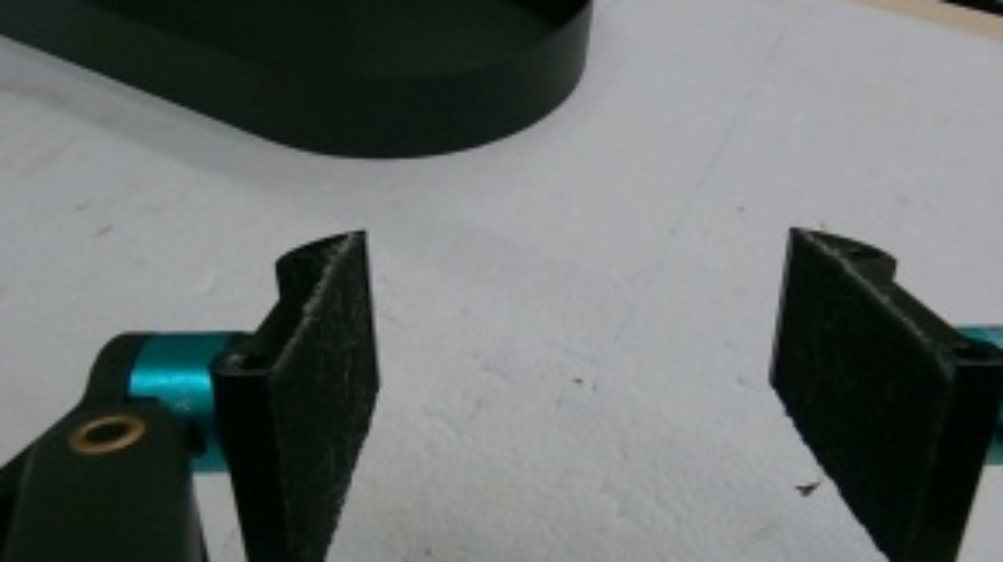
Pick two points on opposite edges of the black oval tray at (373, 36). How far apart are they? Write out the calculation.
True size: about 21.8 cm
Edges: (8, 36), (587, 36)
Size in pixels = 587 - 8 = 579 px
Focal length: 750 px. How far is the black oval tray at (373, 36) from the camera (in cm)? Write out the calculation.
Depth = focal length * true size / size in pixels = 750 * 21.8 / 579 = 28.2 cm
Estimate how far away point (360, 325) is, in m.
0.110
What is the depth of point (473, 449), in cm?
17.4
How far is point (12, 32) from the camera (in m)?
0.282
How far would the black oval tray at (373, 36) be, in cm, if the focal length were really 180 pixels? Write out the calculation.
Depth = focal length * true size / size in pixels = 180 * 21.8 / 579 = 6.8 cm
